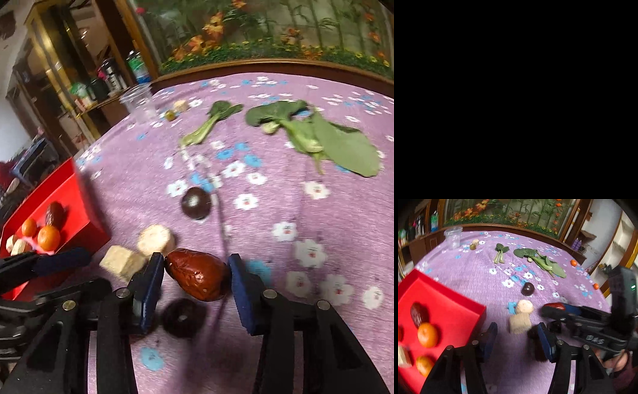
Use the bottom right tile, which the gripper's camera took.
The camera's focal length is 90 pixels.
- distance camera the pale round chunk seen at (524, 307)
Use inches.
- 6.1 inches.
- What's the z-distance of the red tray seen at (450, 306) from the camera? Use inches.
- 5.1 inches.
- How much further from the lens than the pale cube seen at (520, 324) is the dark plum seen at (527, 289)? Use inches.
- 2.4 inches.
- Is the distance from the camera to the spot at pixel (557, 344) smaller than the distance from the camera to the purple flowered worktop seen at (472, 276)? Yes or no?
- Yes.
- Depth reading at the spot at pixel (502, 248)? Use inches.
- 11.8 inches.
